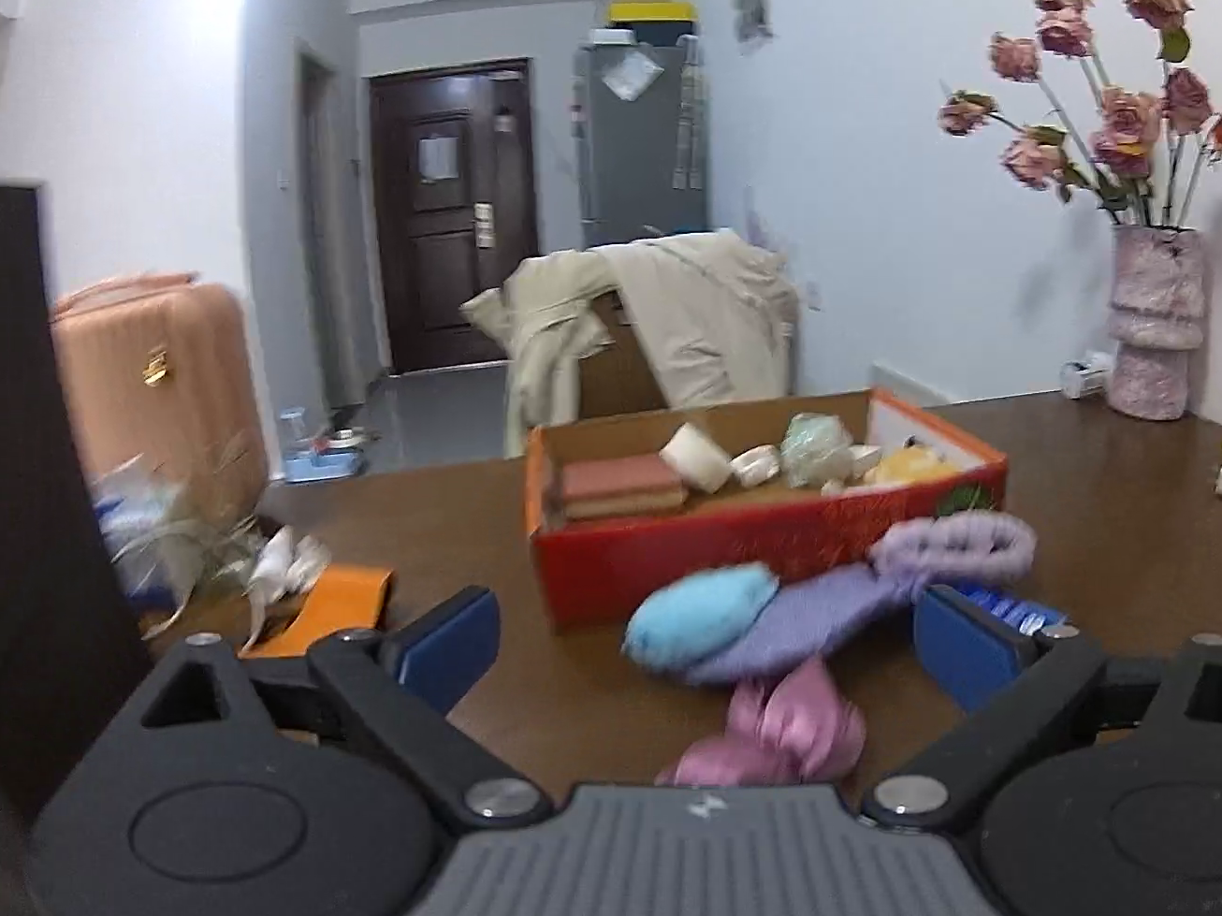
For an observer way out past the blue plush and the vase, facing the camera, which would be the background object, the vase or the blue plush?
A) the blue plush
B) the vase
Answer:
A
Would turning the camera to the left make the vase drift toward the edge of the frame?
A) yes
B) no
Answer:
A
Would the vase survive a crop that discards the left half of the image?
A) no
B) yes
Answer:
B
